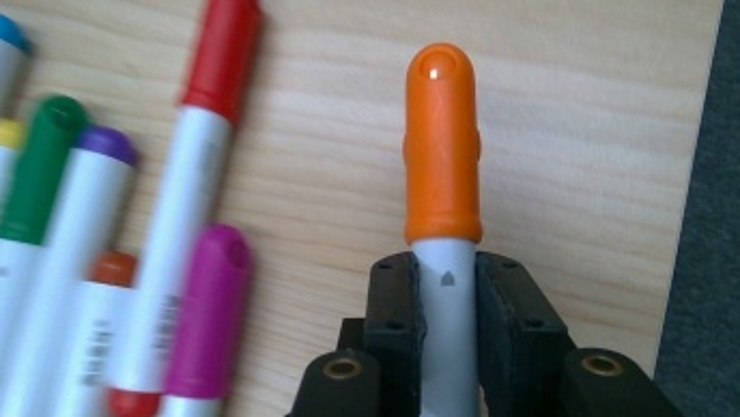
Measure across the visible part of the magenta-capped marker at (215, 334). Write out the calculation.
True size ≈ 1.6 cm
Opposite edges: (178, 327), (237, 339)
Apparent size = √((237 − 178)² + (339 − 327)²) = 60 px
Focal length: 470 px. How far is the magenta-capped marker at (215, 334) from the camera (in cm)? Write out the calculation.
Depth = focal length × true size / apparent size = 470 × 1.6 / 60 = 12.5 cm
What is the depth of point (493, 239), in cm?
13.8
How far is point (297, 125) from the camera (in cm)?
15.0
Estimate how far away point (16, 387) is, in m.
0.13
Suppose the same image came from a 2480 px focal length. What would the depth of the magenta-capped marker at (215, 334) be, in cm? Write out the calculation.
Depth = focal length × true size / apparent size = 2480 × 1.6 / 60 = 66.1 cm
